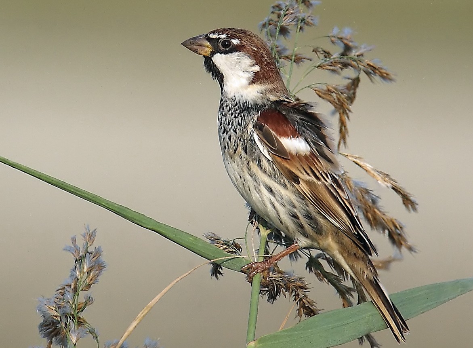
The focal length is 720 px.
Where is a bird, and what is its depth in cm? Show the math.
Pixel: (285, 160)
Edges: (210, 32), (397, 340)
Apparent span = √((397 - 210)² + (340 - 32)²) = 360 px
True span ≈ 14.5 cm
Distance from the camera = focal length · true span / apparent span = 720 · 14.5 / 360 = 29.0 cm
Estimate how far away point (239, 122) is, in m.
0.30
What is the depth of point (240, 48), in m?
0.30
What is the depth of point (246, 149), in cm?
29.1
